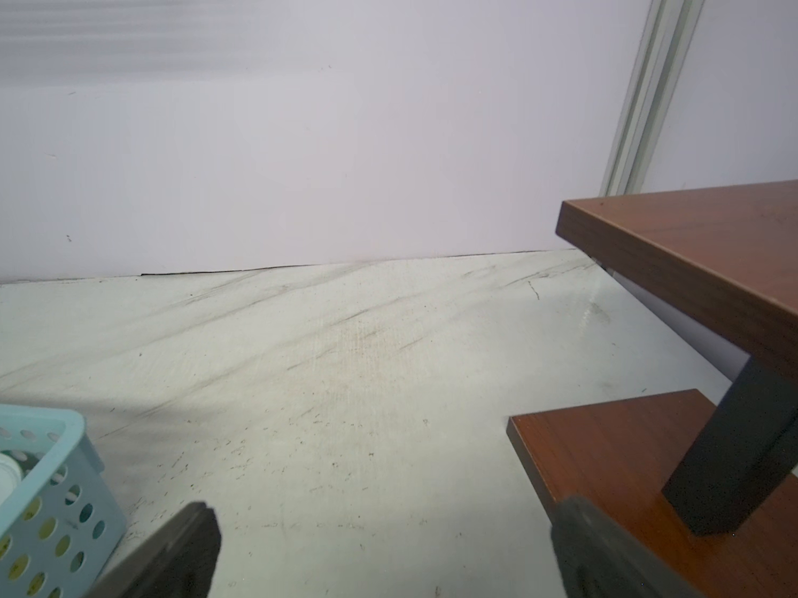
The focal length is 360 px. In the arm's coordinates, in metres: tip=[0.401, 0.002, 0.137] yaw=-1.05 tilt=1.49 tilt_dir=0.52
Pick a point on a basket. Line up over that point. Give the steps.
Basket: at (57, 481)
Where the gripper would land: below the picture
Gap right in the picture ≈ -0.150 m
Gap up in the picture ≈ 0.046 m
Picture right, in the arm's axes = (cos(yaw), sin(yaw)) = (cos(-1.05), sin(-1.05)) = (0.498, -0.867)
Picture up, in the arm's axes = (-sin(yaw), cos(yaw)) = (0.867, 0.498)
Move = gap right · picture right + gap up · picture up = -0.150 · (0.498, -0.867) + 0.046 · (0.867, 0.498) = (-0.035, 0.153) m
Target = tip + move = (0.401, 0.002) + (-0.035, 0.153) = (0.366, 0.155) m
Length of the move = √((-0.035)² + 0.153²) = 0.157 m
Lined up to begin with (within 0.02 m)? 0.157 ≥ 0.02, so no
